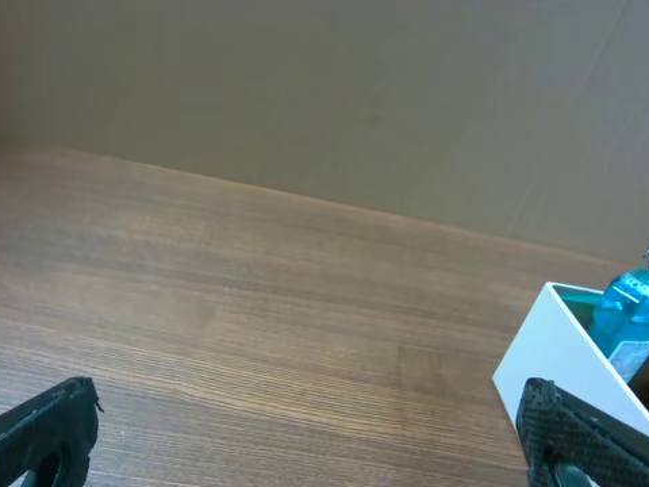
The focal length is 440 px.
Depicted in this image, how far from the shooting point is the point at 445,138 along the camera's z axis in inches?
22.62

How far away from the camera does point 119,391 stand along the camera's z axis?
284 millimetres

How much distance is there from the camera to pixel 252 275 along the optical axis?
43.1cm

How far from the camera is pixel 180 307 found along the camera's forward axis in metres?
0.368

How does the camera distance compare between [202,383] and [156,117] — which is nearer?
[202,383]

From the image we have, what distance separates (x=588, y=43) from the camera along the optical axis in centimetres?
51.1

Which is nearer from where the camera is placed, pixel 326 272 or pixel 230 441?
pixel 230 441

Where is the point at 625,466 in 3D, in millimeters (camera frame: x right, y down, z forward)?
(44, 33, 65)

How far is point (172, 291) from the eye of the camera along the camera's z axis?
1.264ft

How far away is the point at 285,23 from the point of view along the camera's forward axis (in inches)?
20.28

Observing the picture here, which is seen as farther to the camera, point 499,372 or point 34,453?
point 499,372

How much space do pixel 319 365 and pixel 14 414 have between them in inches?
11.21

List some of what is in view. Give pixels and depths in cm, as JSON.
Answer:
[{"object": "brown cardboard wall", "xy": [323, 94], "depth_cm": 55.3}]

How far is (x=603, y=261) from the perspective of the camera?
63.9 centimetres

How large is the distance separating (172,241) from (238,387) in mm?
205

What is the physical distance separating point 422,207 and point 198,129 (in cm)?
32.7

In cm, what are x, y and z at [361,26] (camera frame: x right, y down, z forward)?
(4.3, -25.3, 51.2)

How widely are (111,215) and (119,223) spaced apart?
0.019 m
